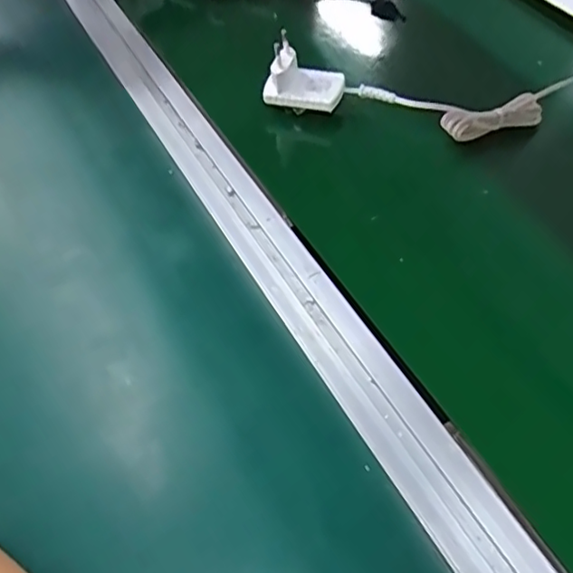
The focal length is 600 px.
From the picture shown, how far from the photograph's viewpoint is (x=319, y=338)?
35.6 cm

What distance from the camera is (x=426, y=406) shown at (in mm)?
322

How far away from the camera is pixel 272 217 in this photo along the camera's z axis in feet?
1.379

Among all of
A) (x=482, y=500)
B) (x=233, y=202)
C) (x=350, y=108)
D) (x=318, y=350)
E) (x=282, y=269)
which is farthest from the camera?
(x=350, y=108)

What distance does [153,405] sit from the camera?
334mm

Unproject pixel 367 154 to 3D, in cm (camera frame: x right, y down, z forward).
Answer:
(6.7, -10.9, 50.1)

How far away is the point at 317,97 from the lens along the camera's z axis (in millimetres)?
478

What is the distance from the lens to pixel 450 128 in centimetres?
45.8

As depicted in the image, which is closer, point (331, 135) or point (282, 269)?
point (282, 269)

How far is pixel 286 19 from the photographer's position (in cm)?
70.7

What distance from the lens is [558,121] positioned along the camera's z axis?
47.9 cm

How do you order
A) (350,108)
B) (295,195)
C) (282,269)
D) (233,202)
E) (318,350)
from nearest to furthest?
(318,350), (282,269), (233,202), (350,108), (295,195)

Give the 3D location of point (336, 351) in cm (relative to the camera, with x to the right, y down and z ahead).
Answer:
(2.9, 3.8, 35.2)

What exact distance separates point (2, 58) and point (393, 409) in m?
0.518

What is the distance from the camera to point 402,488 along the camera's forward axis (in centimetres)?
29.4

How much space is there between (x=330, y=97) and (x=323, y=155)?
0.051 metres

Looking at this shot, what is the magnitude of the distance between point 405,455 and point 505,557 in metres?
0.066

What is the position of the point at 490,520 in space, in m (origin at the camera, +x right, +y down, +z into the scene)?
(0.099, 0.115, 0.287)

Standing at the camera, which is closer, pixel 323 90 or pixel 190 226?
pixel 190 226

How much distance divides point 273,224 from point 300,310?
7.8cm

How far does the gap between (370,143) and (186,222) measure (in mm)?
176

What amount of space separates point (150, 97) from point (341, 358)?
289 mm

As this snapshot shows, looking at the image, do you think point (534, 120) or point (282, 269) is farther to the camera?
point (534, 120)
